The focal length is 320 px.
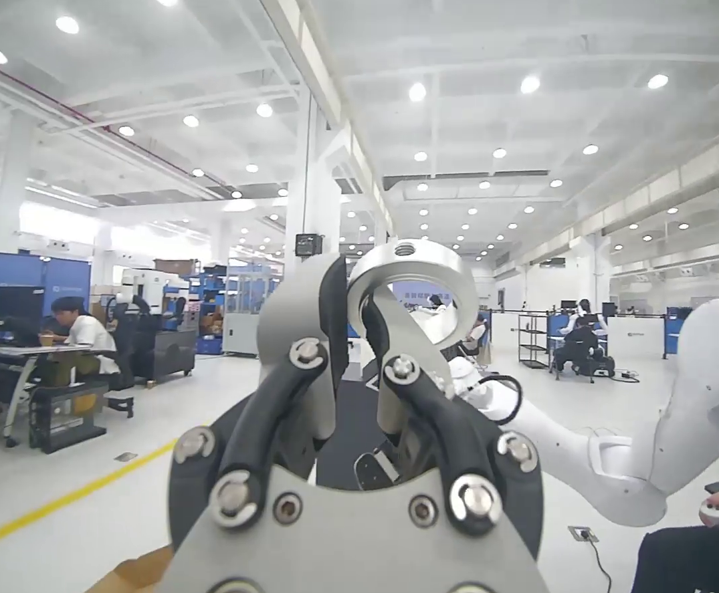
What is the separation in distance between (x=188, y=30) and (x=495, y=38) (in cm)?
426.5

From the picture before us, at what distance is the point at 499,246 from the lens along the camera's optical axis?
8.119 m

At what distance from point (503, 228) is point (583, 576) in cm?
780.5

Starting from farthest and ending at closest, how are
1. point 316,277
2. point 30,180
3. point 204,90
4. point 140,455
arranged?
point 30,180 → point 204,90 → point 140,455 → point 316,277

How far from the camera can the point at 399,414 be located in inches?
3.43

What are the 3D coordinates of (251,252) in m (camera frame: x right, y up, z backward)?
(-2.662, 1.084, -7.781)

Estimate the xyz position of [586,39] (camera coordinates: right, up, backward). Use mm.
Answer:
(3011, 3399, -3897)

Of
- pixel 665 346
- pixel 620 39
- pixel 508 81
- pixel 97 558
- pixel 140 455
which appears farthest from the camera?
pixel 665 346

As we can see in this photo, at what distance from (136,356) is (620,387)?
7581 millimetres

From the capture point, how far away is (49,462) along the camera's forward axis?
2.074m

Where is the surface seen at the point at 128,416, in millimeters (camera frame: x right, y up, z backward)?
(-2263, -1173, -3027)

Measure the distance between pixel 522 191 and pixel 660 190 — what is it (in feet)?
8.658

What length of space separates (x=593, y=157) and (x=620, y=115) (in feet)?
3.962

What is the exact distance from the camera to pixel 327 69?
5.220 m

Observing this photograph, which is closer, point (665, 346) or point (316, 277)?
point (316, 277)

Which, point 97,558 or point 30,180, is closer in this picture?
point 97,558

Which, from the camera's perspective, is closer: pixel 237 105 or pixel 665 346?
pixel 237 105

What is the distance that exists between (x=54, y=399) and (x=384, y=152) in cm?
693.2

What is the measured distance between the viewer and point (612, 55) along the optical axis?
13.111ft

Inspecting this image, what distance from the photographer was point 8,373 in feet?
7.555

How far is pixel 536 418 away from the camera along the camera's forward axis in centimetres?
51.4

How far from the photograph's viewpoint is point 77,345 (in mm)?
2671

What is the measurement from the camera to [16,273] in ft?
16.248
